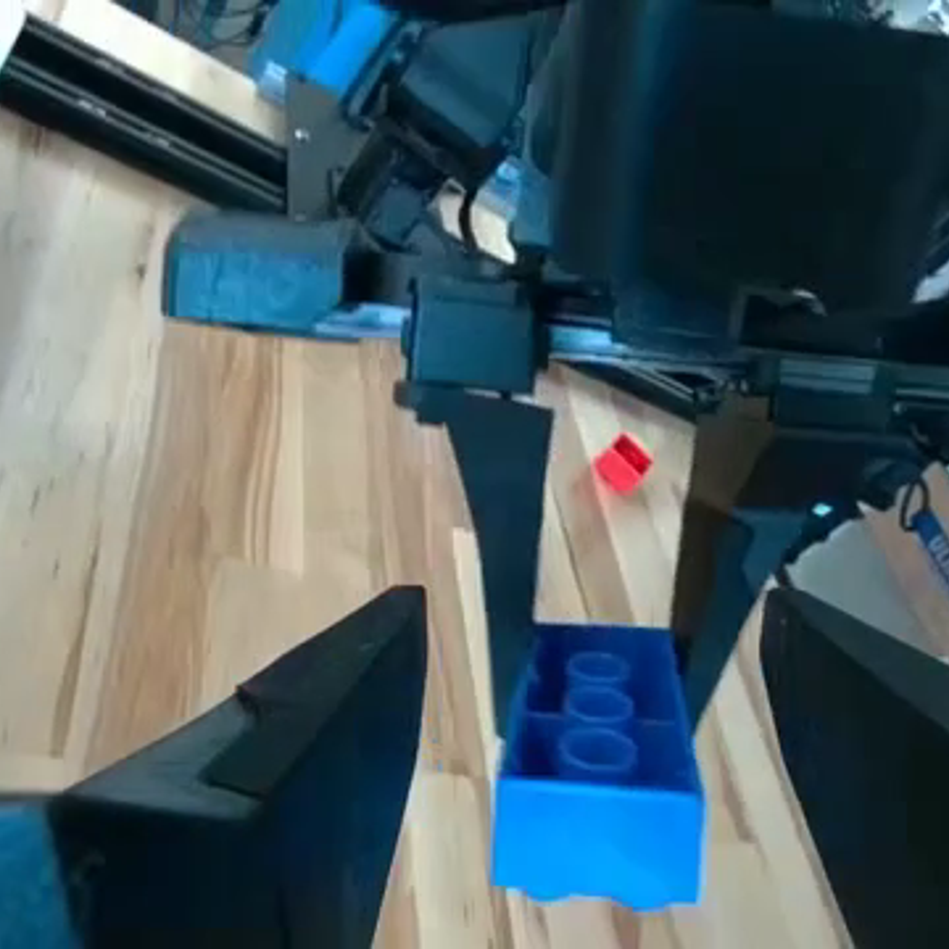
<question>Width across the blue brick @ 594,826, please. Reply in plain English.</question>
<answer>The blue brick @ 594,826: about 1.3 inches.</answer>
